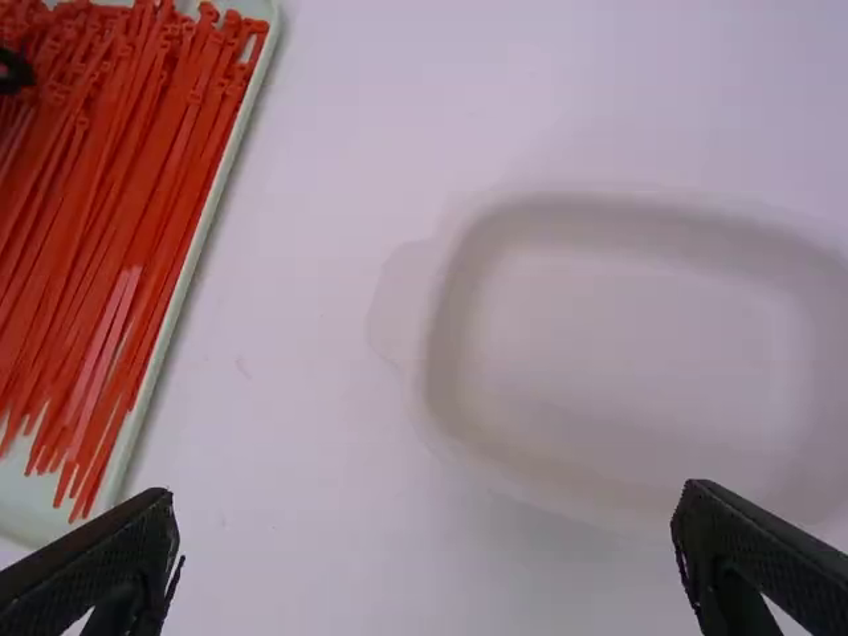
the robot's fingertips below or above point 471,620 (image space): above
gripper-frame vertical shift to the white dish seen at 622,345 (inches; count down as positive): +1.9
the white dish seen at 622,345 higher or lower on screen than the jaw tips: higher
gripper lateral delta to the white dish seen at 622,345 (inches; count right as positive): +3.8
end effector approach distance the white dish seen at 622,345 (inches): 6.1
